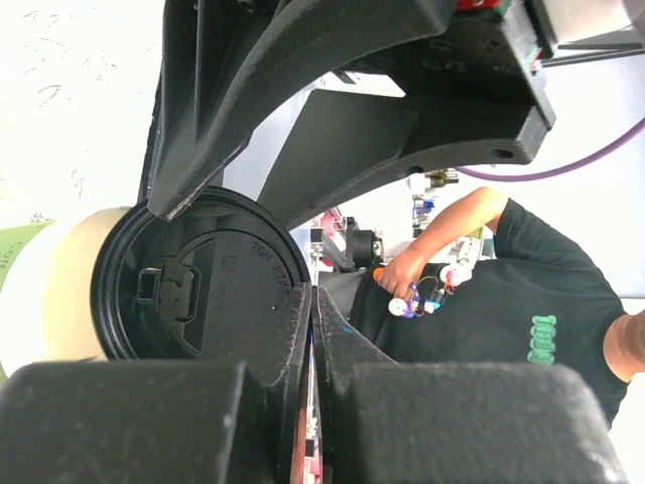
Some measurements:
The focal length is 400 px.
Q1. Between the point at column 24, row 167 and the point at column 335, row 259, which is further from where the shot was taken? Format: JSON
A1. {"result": "point at column 335, row 259"}

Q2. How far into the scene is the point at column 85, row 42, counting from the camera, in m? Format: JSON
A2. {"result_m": 0.28}

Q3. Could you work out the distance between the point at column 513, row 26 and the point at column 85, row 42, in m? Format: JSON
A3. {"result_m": 0.30}

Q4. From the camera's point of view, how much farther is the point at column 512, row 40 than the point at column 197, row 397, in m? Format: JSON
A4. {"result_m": 0.06}

